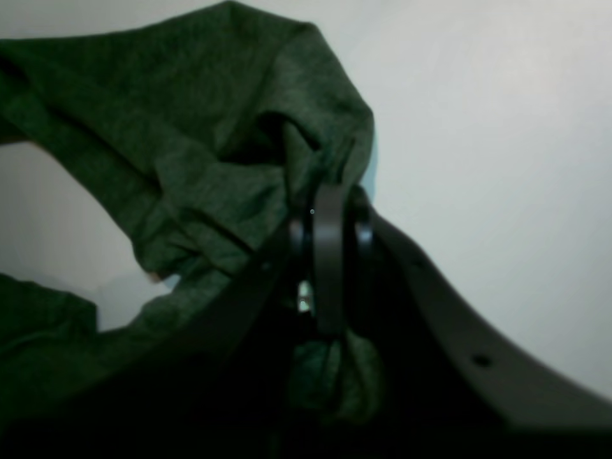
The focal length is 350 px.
Question: For this image, determine the depth of the table seen at (537,160).
Answer: That's 10.5 centimeters.

Question: Which of these is closer to the viewer: the spot at pixel (283,25) or the spot at pixel (157,360)?
Answer: The spot at pixel (157,360), I think.

Question: I want to know how far the spot at pixel (78,98) is from the camera.
Answer: Estimated at 19.7 centimeters.

Question: Which is at a greater distance from the camera, the spot at pixel (6,29) or the spot at pixel (194,26)?
Answer: The spot at pixel (6,29), by depth.

Question: What is the direct line distance between the table seen at (537,160) and the spot at pixel (194,26)?
Answer: About 15.9 centimeters, straight-line.

Question: Need depth of the spot at pixel (178,127) from the camera.
Answer: Estimated at 17.2 centimeters.

